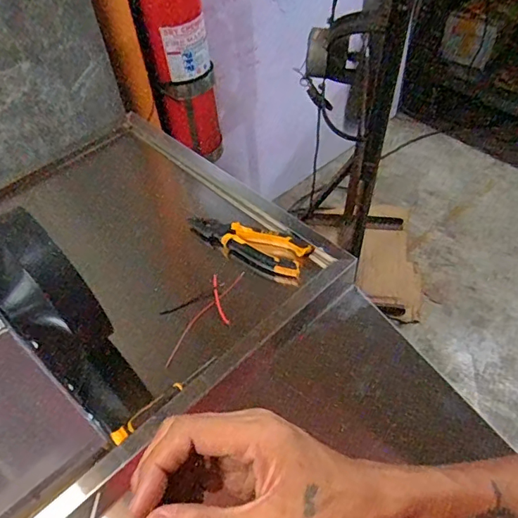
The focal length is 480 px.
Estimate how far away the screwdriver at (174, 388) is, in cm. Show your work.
Edge pixels: (112, 441), (216, 357)
Real size across the line of sight ≈ 13.5 cm
Apparent size = √((216 − 112)² + (441 − 357)²) = 134 px
Depth = focal length × real size / apparent size = 480 × 13.5 / 134 = 48.4 cm
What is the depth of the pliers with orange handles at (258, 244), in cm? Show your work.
Edge pixels: (188, 220), (312, 253)
Real size across the line of sight ≈ 16.6 cm
Apparent size = √((312 − 188)² + (253 − 220)²) = 128 px
Depth = focal length × real size / apparent size = 480 × 16.6 / 128 = 62.3 cm
